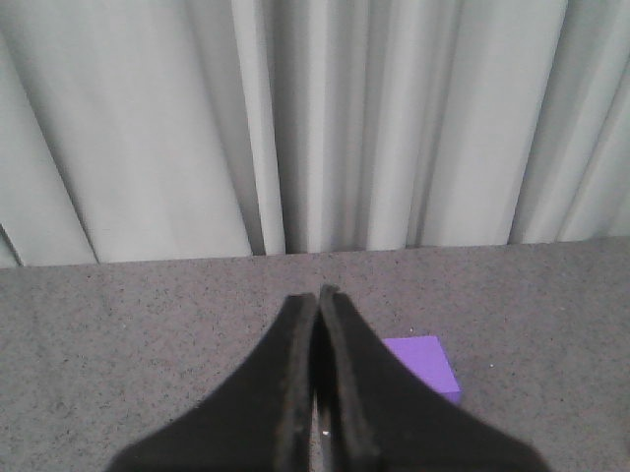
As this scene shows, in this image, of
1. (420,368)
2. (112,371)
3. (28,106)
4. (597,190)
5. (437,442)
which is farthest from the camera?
(597,190)

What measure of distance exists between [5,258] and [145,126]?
0.26 meters

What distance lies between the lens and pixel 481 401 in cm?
45.4

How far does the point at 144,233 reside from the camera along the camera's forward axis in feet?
2.01

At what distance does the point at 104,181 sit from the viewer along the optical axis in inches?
22.65

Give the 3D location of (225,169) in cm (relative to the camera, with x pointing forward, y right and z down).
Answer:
(58.2, -10.8, -5.4)

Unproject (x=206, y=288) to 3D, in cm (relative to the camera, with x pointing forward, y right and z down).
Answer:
(58.4, -13.2, 9.0)

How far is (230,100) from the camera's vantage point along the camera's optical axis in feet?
1.83

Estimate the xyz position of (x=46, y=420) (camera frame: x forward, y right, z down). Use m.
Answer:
(0.437, -0.242, 0.185)

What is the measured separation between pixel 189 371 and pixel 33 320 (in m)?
0.20

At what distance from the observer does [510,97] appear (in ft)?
1.79

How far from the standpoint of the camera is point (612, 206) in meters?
0.65

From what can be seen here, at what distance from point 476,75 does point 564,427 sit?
1.194 feet

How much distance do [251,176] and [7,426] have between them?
354 mm

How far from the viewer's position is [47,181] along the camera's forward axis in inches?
21.74

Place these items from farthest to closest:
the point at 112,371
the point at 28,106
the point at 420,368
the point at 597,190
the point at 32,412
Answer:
the point at 597,190 > the point at 28,106 > the point at 112,371 > the point at 32,412 > the point at 420,368

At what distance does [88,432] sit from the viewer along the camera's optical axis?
0.43 metres

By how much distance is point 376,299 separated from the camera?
1.863ft

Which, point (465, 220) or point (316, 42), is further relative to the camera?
point (465, 220)

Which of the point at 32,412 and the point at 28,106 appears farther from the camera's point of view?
the point at 28,106

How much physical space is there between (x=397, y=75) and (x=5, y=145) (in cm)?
43.0

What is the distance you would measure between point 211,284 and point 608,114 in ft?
1.68
